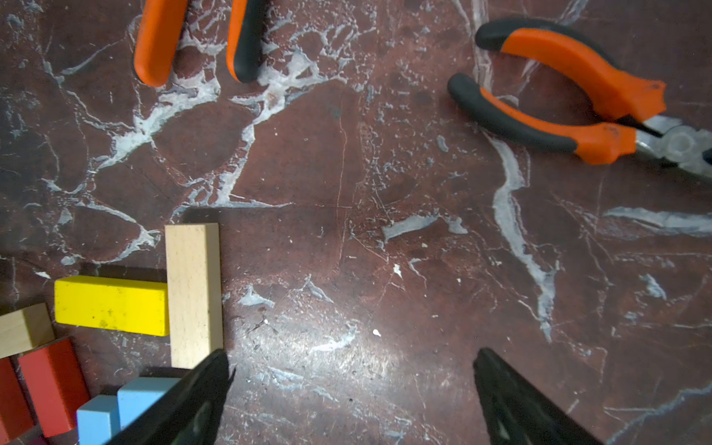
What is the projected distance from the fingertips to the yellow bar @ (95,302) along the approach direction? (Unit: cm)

6.8 centimetres

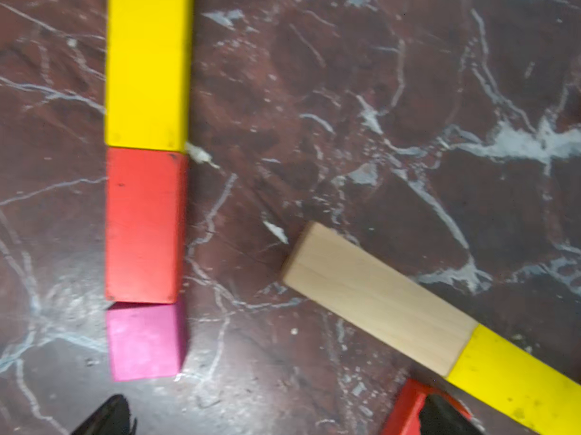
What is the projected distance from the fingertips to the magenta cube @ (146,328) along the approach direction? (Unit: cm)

4.2 centimetres

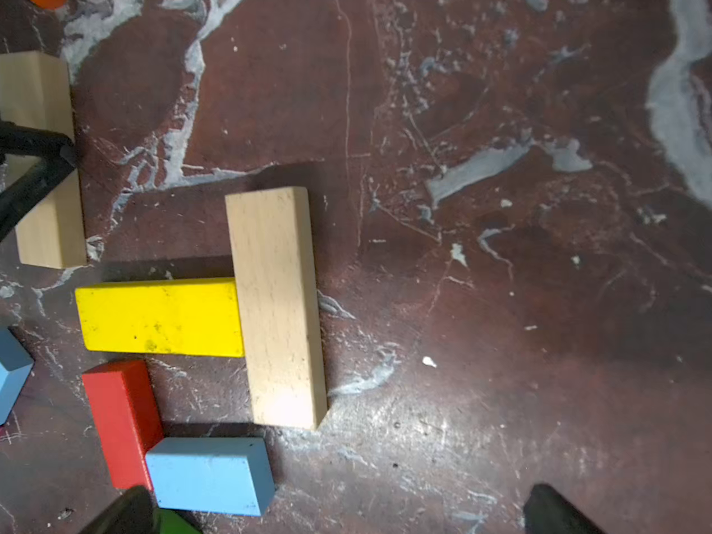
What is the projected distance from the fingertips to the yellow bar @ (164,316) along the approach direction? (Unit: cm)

8.1 centimetres

